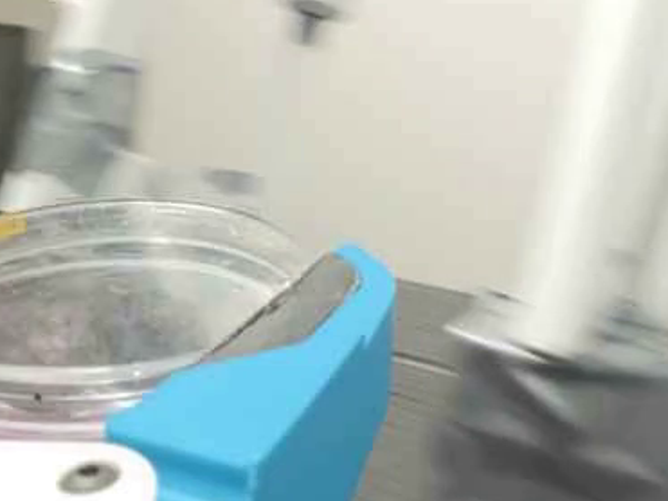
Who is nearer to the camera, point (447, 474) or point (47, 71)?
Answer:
point (447, 474)
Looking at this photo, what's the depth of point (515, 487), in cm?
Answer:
29.1 centimetres
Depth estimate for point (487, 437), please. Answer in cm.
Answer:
29.3 centimetres
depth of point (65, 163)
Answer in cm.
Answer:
42.0 centimetres
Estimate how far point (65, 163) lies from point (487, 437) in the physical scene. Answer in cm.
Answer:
25.6 centimetres
